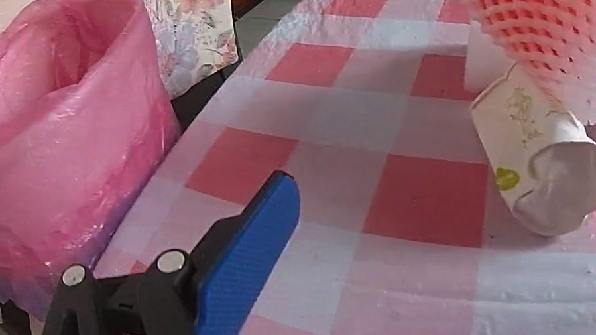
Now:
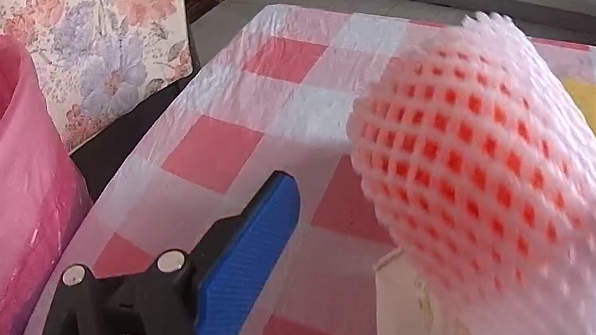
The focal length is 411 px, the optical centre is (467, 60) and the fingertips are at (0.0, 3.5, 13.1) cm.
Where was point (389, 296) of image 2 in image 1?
[487, 122]
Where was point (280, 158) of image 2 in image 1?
[373, 61]
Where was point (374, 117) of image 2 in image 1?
out of view
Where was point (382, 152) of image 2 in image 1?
out of view
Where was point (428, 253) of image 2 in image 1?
[528, 47]
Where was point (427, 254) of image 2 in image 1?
[527, 49]
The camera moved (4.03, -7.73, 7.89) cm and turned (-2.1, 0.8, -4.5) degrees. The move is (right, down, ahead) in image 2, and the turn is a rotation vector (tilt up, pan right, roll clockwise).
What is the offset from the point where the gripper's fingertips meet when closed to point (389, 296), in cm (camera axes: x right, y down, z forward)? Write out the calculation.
In image 1: (487, 122)
Lens distortion: too large to triangulate
Depth ≈ 15.7 cm
Right of the camera ≈ -3.4 cm
Down from the camera ≈ 10.4 cm
Offset = (right, down, depth) − fingertips = (-3.4, 10.4, 15.7) − (0.0, 3.5, 13.1) = (-3.4, 6.9, 2.6) cm
Between the fingers? no
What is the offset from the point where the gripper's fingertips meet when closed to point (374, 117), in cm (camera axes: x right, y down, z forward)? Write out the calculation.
In image 1: out of view, so can't triangulate
Depth ≈ 13.5 cm
Right of the camera = (x − centre x) × depth / focal length = (374 − 467) × 13.5 / 411 = -3.1 cm
Down from the camera = (y − centre y) × depth / focal length = (117 − 60) × 13.5 / 411 = 1.9 cm
Offset = (right, down, depth) − fingertips = (-3.1, 1.9, 13.5) − (0.0, 3.5, 13.1) = (-3.1, -1.6, 0.4) cm
Between the fingers? maybe
